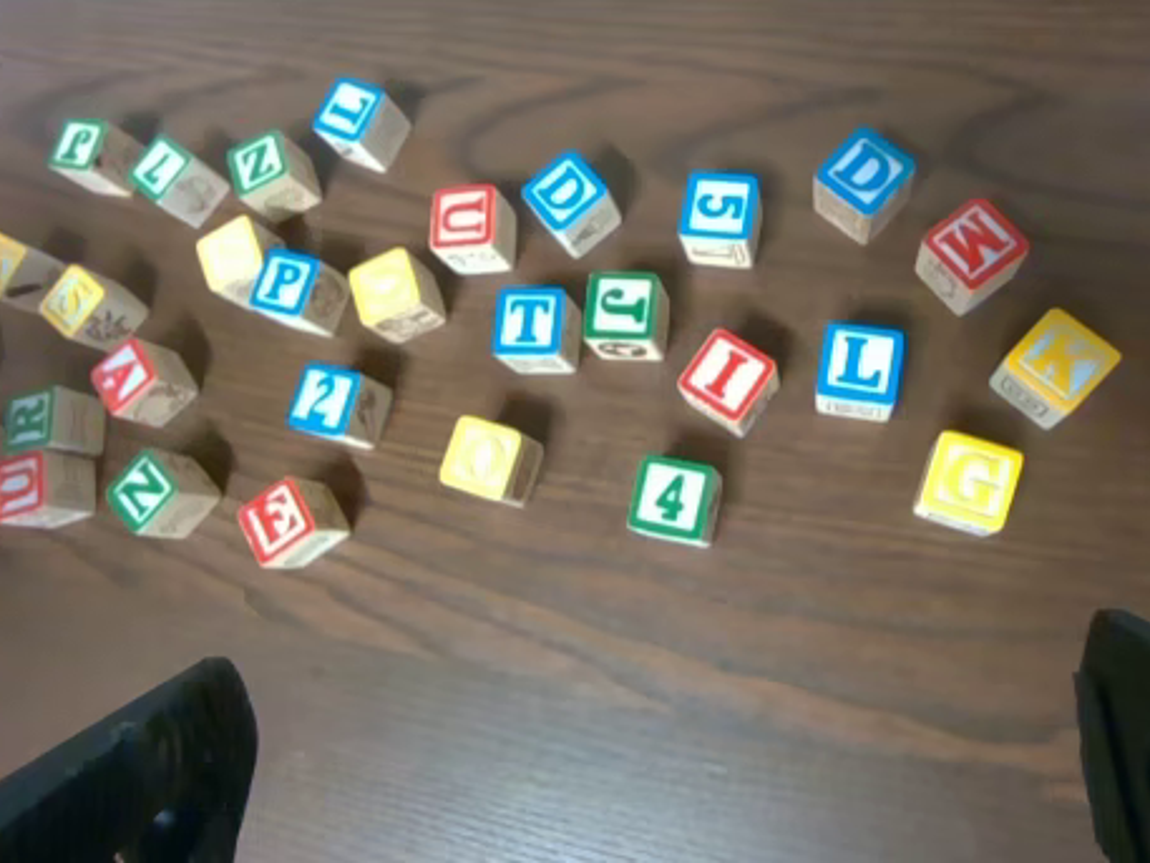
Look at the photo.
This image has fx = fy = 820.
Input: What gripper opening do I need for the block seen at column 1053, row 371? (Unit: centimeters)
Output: 3.9 cm
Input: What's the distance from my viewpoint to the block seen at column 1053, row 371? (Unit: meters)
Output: 0.301 m
